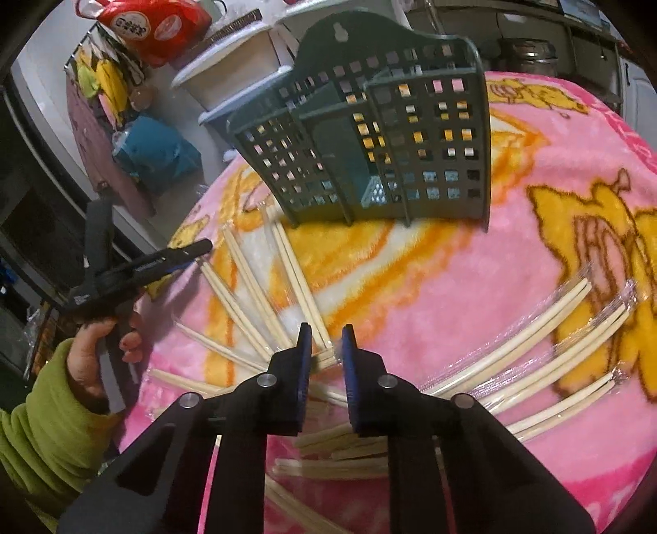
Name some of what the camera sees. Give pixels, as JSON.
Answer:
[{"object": "dark green slotted utensil basket", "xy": [369, 143]}, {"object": "green sleeve", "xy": [49, 419]}]

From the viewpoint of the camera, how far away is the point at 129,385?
18.6 centimetres

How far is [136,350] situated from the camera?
0.655ft

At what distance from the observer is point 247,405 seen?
0.221 ft

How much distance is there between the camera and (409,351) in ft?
0.42

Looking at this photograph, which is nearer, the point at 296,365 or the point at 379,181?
the point at 296,365

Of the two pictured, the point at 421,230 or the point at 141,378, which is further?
the point at 141,378

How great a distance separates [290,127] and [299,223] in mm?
103

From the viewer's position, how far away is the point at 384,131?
12.6 cm

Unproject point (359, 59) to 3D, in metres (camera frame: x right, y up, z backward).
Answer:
(0.026, 0.162, -0.142)

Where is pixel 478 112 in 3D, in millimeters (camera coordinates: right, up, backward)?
(77, 80, -92)

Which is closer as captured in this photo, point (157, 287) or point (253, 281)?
point (253, 281)

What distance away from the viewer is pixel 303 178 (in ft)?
0.61

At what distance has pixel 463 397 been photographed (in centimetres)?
6.9

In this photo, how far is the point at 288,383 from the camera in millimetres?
80

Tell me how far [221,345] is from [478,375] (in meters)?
0.18

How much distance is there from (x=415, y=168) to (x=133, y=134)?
3.347ft

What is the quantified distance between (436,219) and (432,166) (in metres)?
0.05
